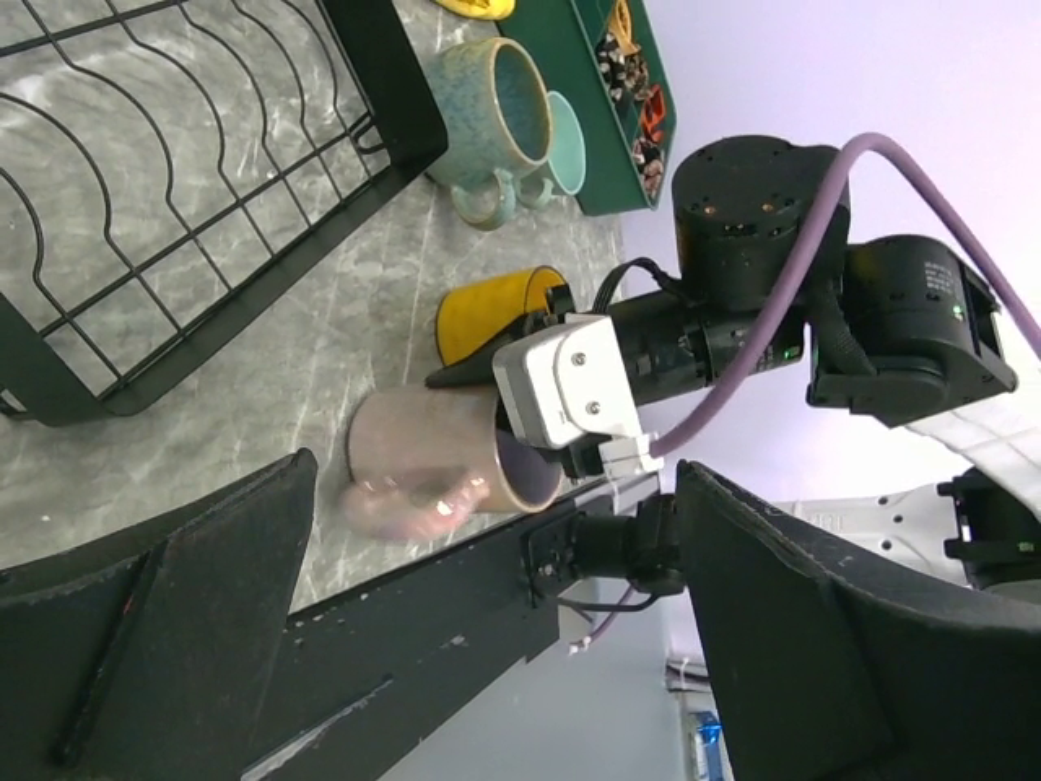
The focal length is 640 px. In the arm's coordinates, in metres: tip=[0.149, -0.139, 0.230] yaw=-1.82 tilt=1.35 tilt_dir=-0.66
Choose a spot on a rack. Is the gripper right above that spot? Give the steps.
Rack: at (197, 147)
Going straight down, the gripper lands at: (37, 494)
Error right in the image ~ 0.042 m
Error up in the image ~ 0.185 m
Image right, in the arm's axes = (cos(yaw), sin(yaw)) = (cos(-1.82), sin(-1.82)) = (-0.247, -0.969)
Image up, in the arm's axes = (-sin(yaw), cos(yaw)) = (0.969, -0.247)
Move = error right * image right + error up * image up = 0.042 * (-0.247, -0.969) + 0.185 * (0.969, -0.247) = (0.169, -0.086) m
Target = tip + move = (0.149, -0.139) + (0.169, -0.086) = (0.318, -0.225) m
Distance to move = sqrt(0.169**2 + (-0.086)**2) = 0.190 m
Lined up (within 0.02 m)? 0.190 >= 0.02, so no
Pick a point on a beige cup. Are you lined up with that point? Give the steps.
Beige cup: at (410, 430)
Going straight down, the gripper lands at: (37, 494)
Error right in the image ~ 0.159 m
Error up in the image ~ 0.047 m
Image right, in the arm's axes = (cos(yaw), sin(yaw)) = (cos(-1.82), sin(-1.82)) = (-0.247, -0.969)
Image up, in the arm's axes = (-sin(yaw), cos(yaw)) = (0.969, -0.247)
Move = error right * image right + error up * image up = 0.159 * (-0.247, -0.969) + 0.047 * (0.969, -0.247) = (0.006, -0.166) m
Target = tip + move = (0.149, -0.139) + (0.006, -0.166) = (0.155, -0.305) m
Distance to move = sqrt(0.006**2 + (-0.166)**2) = 0.166 m
Lined up (within 0.02 m)? 0.166 >= 0.02, so no
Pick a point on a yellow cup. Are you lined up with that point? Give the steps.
Yellow cup: at (475, 309)
Going straight down, the gripper lands at: (37, 494)
Error right in the image ~ 0.246 m
Error up in the image ~ 0.153 m
Image right, in the arm's axes = (cos(yaw), sin(yaw)) = (cos(-1.82), sin(-1.82)) = (-0.247, -0.969)
Image up, in the arm's axes = (-sin(yaw), cos(yaw)) = (0.969, -0.247)
Move = error right * image right + error up * image up = 0.246 * (-0.247, -0.969) + 0.153 * (0.969, -0.247) = (0.087, -0.276) m
Target = tip + move = (0.149, -0.139) + (0.087, -0.276) = (0.236, -0.415) m
Distance to move = sqrt(0.087**2 + (-0.276)**2) = 0.289 m
Lined up (within 0.02 m)? 0.289 >= 0.02, so no
